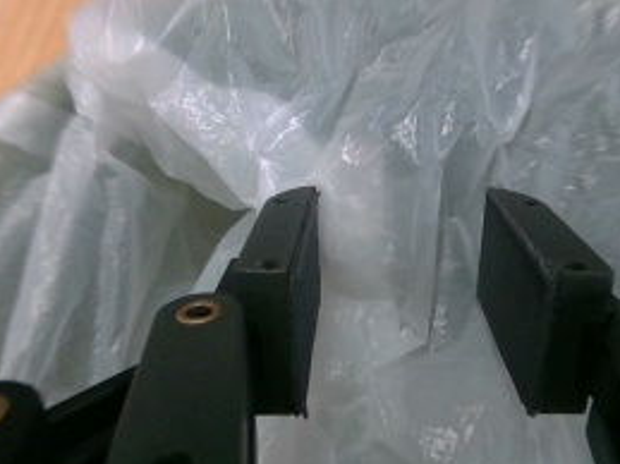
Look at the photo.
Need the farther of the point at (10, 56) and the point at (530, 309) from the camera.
point at (10, 56)
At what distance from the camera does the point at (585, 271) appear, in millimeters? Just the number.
73
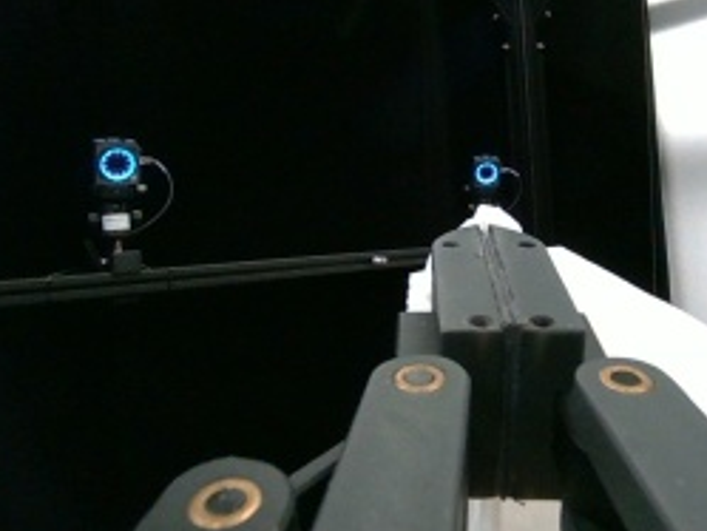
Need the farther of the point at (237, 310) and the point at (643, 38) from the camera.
point at (643, 38)
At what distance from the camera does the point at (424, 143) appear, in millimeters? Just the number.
1518
